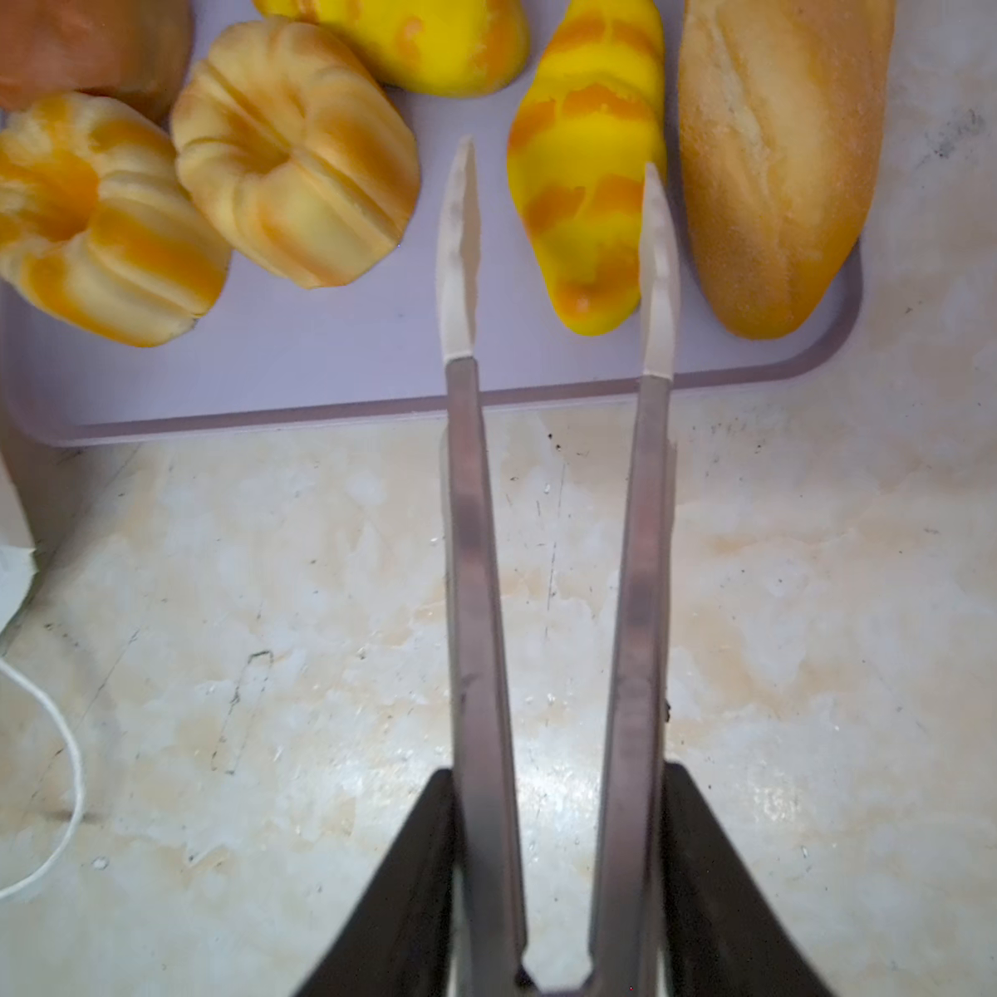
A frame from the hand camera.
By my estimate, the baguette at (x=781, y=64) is 17.3 centimetres from the camera.
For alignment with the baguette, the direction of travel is right.
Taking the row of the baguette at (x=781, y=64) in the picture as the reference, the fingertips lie below it.
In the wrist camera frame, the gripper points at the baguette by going up.
